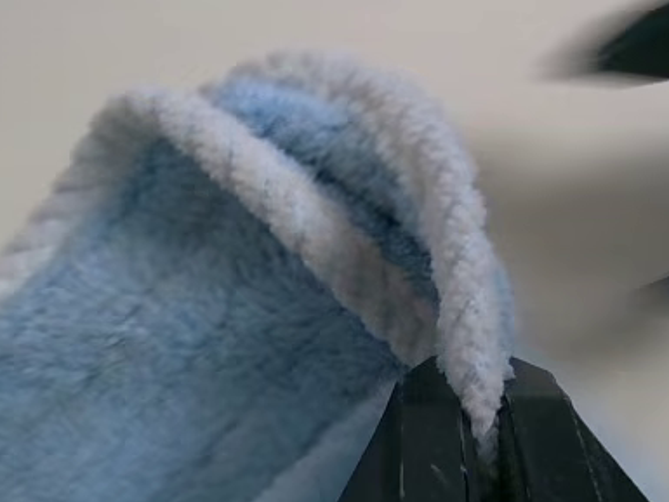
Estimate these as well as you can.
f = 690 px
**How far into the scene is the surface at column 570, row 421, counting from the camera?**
0.069 m

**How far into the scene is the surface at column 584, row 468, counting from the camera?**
0.064 m

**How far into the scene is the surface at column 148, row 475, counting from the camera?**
0.111 m

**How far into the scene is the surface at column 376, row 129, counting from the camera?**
0.097 m

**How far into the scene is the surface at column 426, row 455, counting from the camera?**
0.066 m

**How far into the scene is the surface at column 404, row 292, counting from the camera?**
0.098 m

